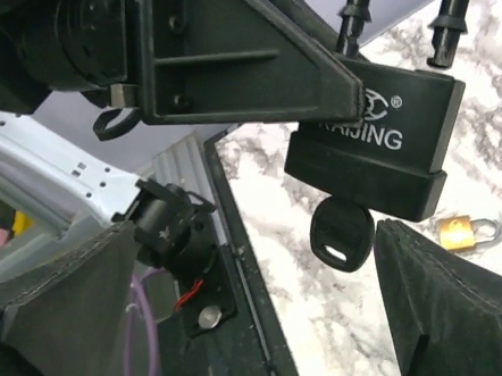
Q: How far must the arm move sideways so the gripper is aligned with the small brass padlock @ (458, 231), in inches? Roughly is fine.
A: right by 7
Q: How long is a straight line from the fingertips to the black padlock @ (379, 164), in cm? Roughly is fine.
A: 5
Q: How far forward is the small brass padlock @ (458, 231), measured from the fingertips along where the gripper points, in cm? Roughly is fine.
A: 16
